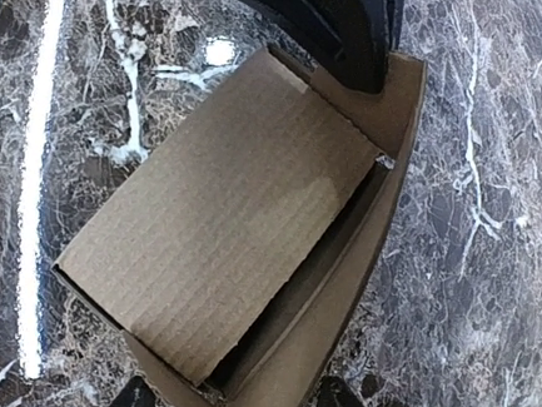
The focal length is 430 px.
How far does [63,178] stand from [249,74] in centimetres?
13.4

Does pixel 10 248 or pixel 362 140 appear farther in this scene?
pixel 10 248

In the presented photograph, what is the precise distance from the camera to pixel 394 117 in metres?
0.129

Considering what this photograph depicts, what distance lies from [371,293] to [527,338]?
0.497 ft

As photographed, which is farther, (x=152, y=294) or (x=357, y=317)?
(x=357, y=317)

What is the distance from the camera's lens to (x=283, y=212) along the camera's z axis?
0.446 feet

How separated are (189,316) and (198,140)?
0.055m

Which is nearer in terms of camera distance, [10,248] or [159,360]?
[159,360]

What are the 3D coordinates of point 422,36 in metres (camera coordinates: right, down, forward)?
(0.116, -0.123, 0.293)

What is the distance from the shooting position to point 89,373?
0.208 m

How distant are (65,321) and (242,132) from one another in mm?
152

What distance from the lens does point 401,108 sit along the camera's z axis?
0.409 feet

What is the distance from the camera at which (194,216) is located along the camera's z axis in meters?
0.130

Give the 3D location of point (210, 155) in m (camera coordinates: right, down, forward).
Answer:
(-0.019, -0.015, 0.134)

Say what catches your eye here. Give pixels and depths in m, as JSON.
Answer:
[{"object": "box", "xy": [223, 228], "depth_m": 0.131}]

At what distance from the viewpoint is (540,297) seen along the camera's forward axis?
292 mm

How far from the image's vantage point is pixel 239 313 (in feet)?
0.422

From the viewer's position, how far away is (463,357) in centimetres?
26.7
